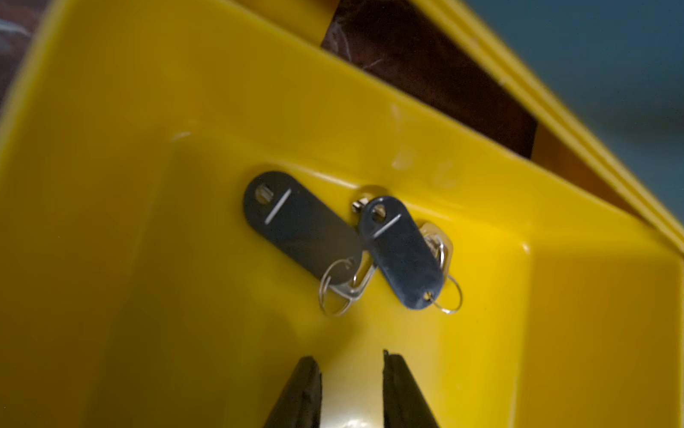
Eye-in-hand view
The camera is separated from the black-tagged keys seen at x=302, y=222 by 105 mm.
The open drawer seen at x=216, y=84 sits 74 mm from the camera.
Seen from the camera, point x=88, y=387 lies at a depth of 81 mm.
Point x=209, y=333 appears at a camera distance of 94 mm.
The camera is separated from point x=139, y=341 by 87 mm.
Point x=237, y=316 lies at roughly 98 mm from the camera.
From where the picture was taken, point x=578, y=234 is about 130 mm away.
